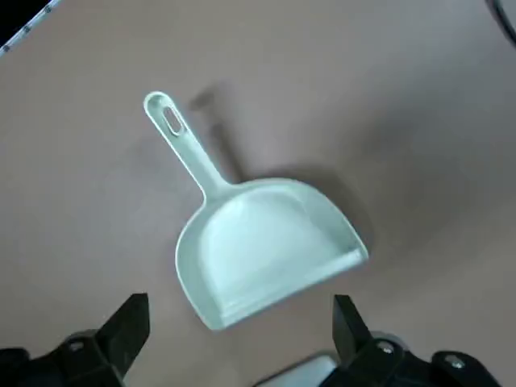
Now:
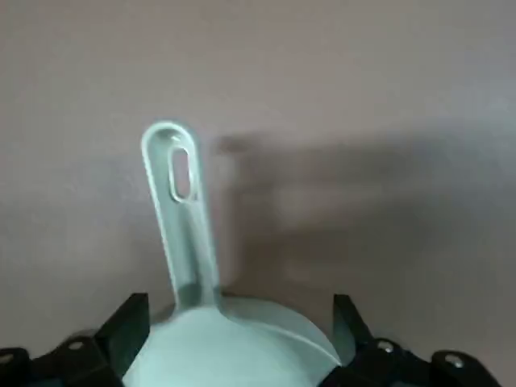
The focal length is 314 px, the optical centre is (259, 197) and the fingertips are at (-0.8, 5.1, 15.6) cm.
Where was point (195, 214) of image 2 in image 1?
[190, 140]
